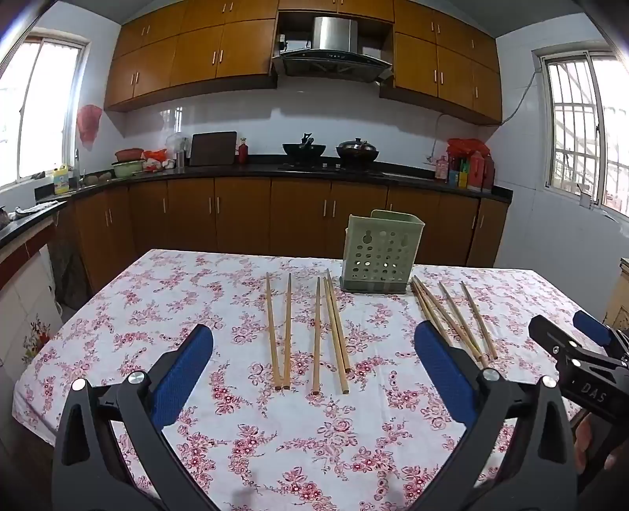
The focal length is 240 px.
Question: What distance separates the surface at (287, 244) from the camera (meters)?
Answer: Maybe 1.641 meters.

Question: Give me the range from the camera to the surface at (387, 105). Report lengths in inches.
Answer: 70.1 inches, roughly.

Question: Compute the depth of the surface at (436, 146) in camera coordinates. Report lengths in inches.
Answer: It's about 75.3 inches away.

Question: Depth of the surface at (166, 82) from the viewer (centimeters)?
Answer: 128.5 centimeters from the camera.

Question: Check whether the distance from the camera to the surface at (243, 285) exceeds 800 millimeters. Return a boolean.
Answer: false

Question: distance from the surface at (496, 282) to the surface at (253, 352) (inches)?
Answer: Around 24.2 inches, point to point.

